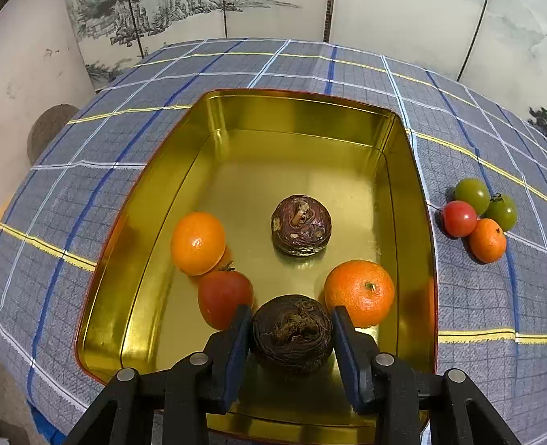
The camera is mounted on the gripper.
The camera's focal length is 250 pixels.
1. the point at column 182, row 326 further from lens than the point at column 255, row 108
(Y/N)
N
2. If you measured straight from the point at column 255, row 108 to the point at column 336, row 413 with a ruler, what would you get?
9.7 inches
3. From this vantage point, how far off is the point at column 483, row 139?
10.3 inches
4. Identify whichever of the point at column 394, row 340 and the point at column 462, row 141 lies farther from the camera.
the point at column 462, row 141
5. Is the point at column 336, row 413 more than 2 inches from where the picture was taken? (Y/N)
Y
